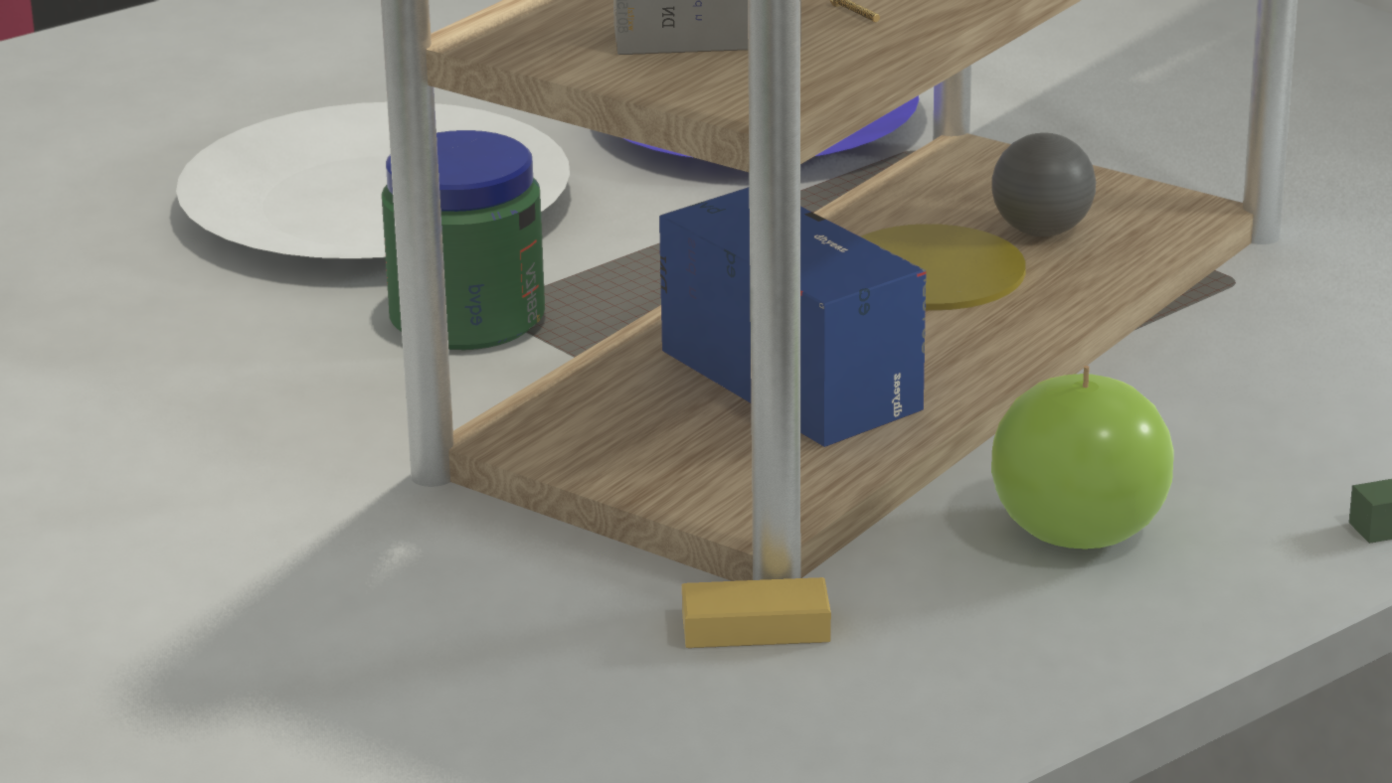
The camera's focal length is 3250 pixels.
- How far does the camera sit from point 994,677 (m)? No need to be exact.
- It's roughly 1.4 meters from the lens.
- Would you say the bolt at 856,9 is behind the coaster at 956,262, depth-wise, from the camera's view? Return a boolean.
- false
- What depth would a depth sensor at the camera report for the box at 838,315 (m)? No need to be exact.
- 1.5 meters from the camera.
